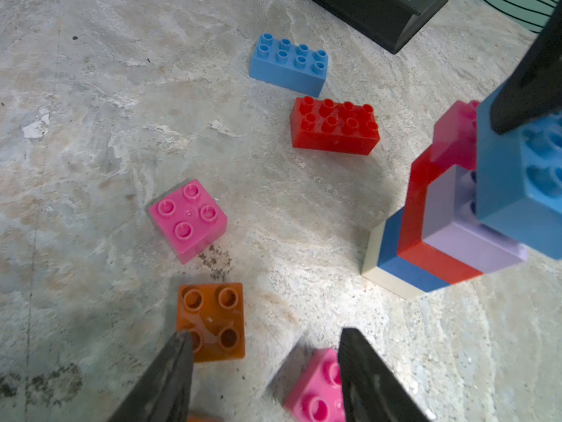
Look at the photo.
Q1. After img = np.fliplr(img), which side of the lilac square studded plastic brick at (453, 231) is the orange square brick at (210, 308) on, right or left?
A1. right

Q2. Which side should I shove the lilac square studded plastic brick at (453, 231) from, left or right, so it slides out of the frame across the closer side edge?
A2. left

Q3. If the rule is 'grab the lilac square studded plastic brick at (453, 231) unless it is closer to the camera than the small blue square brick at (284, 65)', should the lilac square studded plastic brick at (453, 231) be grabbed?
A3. no

